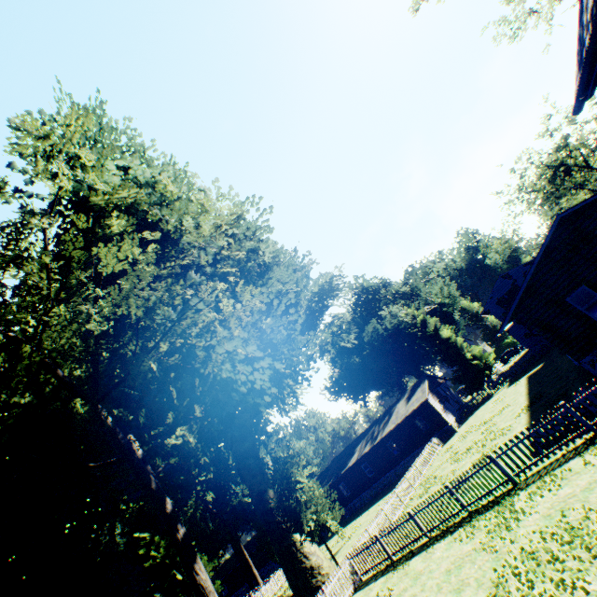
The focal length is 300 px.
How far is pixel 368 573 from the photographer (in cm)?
1571

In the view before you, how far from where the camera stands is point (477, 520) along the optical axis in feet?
38.7

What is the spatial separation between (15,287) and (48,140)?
16.1 ft

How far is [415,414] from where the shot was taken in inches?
1398

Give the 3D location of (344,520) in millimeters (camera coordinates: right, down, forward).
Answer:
(6144, 29603, 39719)

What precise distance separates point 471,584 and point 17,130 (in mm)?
19362

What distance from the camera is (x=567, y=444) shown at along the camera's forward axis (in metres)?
11.3

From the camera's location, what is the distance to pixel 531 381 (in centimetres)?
2617

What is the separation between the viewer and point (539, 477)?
11.0m

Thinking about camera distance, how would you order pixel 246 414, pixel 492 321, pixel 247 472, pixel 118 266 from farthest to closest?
pixel 492 321 → pixel 246 414 → pixel 247 472 → pixel 118 266

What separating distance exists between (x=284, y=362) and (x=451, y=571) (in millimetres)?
14847

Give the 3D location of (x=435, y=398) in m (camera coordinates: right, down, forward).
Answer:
(16.62, 12.20, 36.31)

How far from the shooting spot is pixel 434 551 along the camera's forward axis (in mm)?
12406

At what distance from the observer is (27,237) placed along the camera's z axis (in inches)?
347

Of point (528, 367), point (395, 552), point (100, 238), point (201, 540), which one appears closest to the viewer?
point (100, 238)

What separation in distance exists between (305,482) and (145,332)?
16674mm

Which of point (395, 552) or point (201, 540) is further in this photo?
point (201, 540)

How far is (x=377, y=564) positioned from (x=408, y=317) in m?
37.7

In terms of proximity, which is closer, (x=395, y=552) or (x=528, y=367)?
(x=395, y=552)

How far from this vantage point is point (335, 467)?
4331 centimetres

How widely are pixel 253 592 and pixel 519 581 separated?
1713 inches

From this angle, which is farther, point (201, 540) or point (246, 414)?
point (201, 540)

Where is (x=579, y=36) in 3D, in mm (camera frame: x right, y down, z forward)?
(6231, -5797, 6613)
